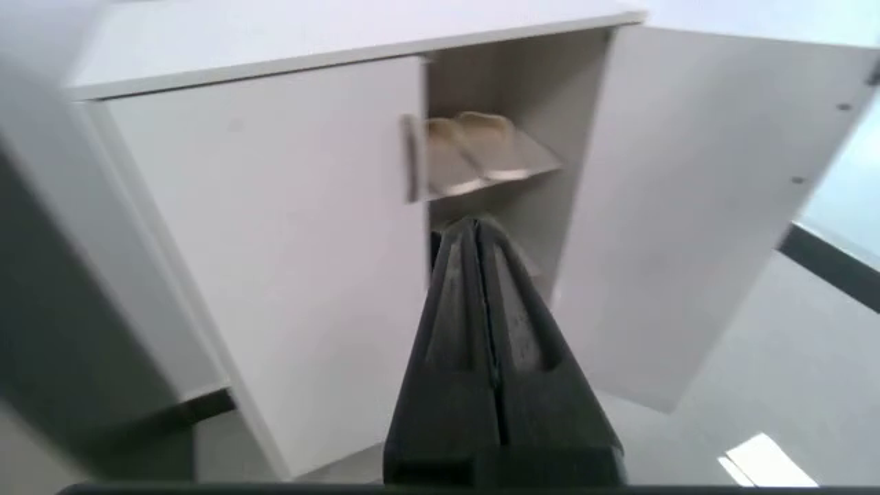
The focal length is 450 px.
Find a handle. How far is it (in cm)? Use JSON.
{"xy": [410, 123], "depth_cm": 43.6}
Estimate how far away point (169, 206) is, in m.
0.39
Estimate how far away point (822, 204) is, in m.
1.44
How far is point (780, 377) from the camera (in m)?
1.06
